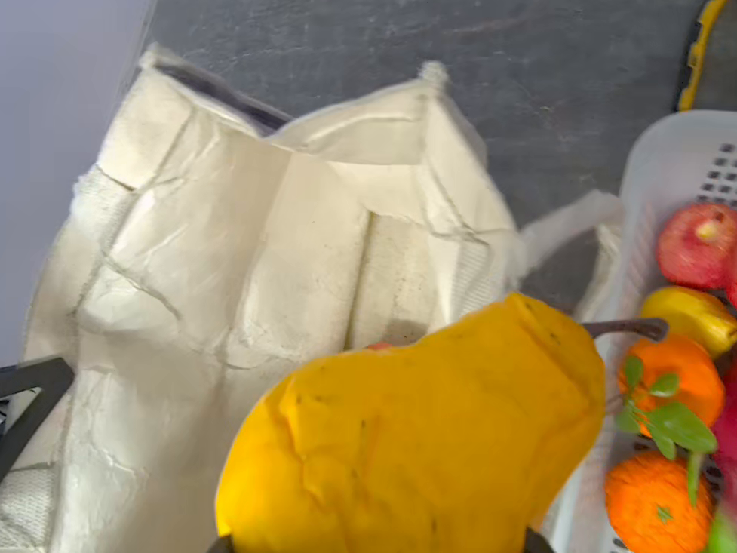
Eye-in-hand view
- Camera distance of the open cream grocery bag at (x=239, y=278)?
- Roughly 38 cm
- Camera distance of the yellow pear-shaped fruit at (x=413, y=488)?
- Roughly 8 cm
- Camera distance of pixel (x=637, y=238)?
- Roughly 33 cm
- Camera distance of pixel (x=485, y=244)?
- Roughly 21 cm
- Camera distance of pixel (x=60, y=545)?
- Roughly 29 cm
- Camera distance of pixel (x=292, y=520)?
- Roughly 8 cm
